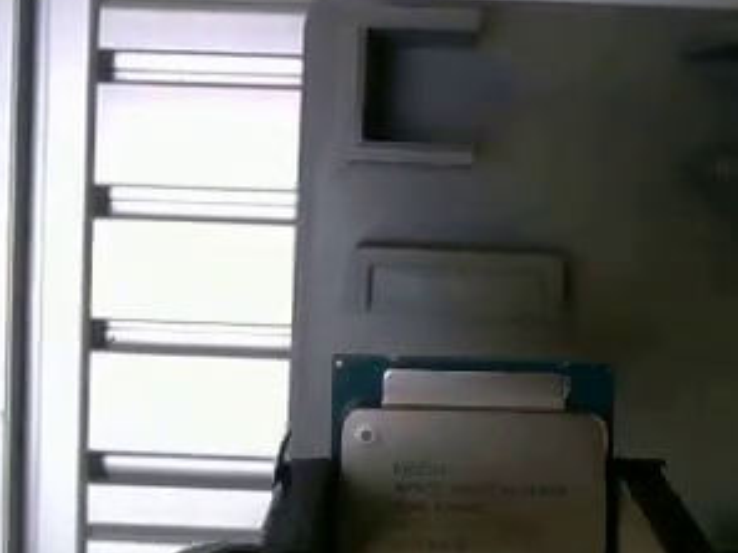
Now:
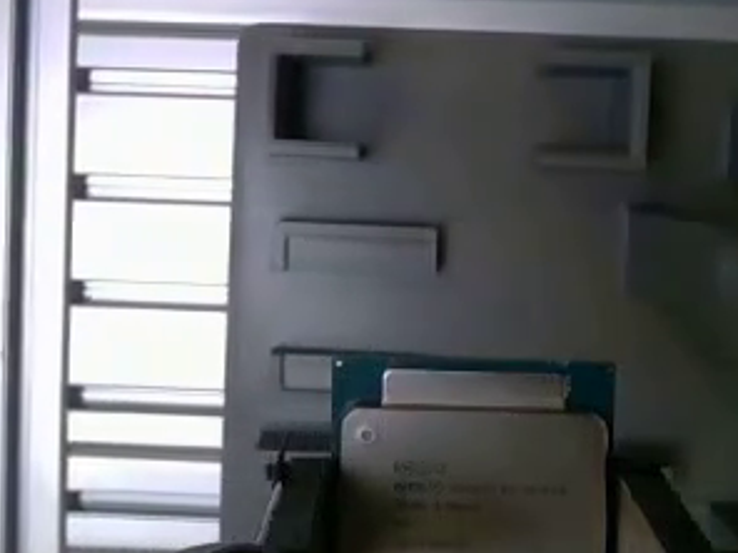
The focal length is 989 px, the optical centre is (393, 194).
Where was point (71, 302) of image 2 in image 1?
[90, 340]
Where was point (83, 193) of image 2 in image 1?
[106, 208]
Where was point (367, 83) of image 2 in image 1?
[469, 70]
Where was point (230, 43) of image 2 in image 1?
[296, 19]
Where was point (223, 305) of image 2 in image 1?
[284, 349]
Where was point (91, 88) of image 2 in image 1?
[116, 76]
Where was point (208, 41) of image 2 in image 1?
[268, 16]
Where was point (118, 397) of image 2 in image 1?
[152, 466]
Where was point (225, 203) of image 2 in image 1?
[289, 221]
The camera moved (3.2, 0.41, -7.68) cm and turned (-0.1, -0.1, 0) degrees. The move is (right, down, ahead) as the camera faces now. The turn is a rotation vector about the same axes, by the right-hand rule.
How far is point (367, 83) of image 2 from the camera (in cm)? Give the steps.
Same point in image 1: (469, 70)
Lens distortion: small
Corrected for the turn = (469, 70) rotated by (0.1, 0.1, 0) degrees = (471, 68)
Shift in x = 471 − 367 = 104 px
Pixels from centre = 471 − 393 = 78 px
Depth = (focal length × move right − pixels from centre × move ahead) / shift = (989 × 3.2 − 78 × (-7.68)) / 104 = (3164.8 − (-599.04)) / 104 = 3763.84 / 104 = 36.2 cm
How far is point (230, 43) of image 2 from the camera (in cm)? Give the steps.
Same point in image 1: (296, 19)
Lens distortion: small
Corrected for the turn = (296, 19) rotated by (0.1, 0.1, 0) degrees = (298, 17)
Shift in x = 298 − 230 = 68 px
Pixels from centre = 298 − 393 = -95 px
Depth = (focal length × move right − pixels from centre × move ahead) / shift = (989 × 3.2 − (-95) × (-7.68)) / 68 = (3164.8 − 729.6) / 68 = 2435.2 / 68 = 35.8 cm
